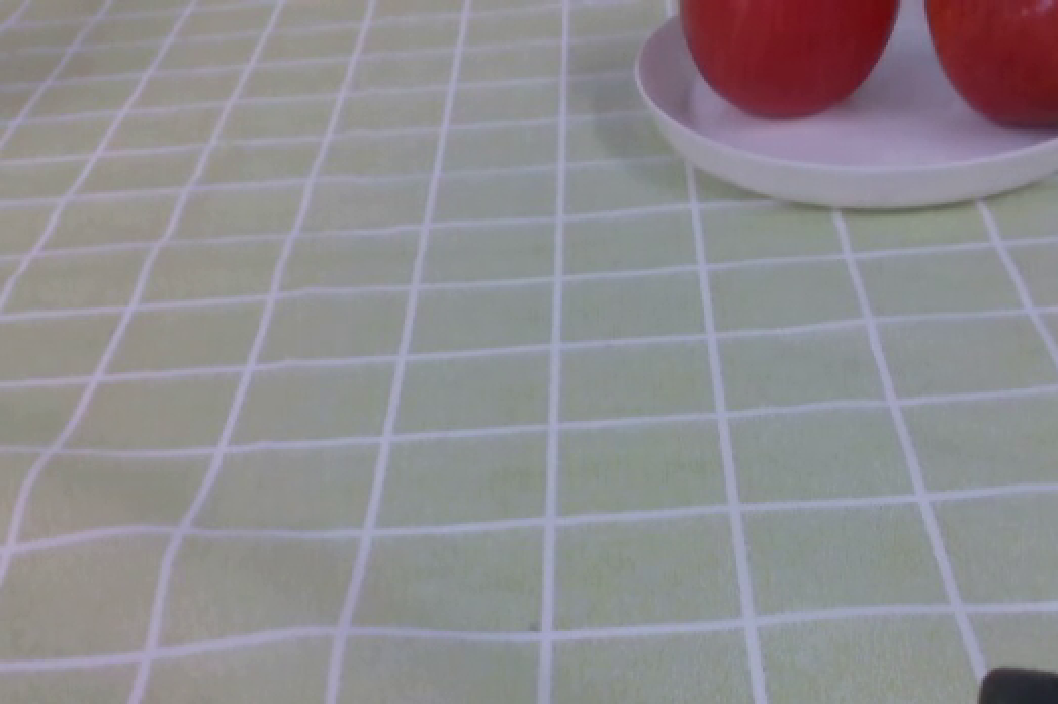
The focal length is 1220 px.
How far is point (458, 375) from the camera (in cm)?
40.9
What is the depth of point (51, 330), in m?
0.462
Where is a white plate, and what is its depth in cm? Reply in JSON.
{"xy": [905, 146], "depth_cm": 48.2}
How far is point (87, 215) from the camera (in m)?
0.531
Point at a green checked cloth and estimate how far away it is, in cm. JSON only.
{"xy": [510, 531], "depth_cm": 34.8}
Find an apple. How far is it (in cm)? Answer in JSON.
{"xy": [779, 59], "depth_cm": 46.2}
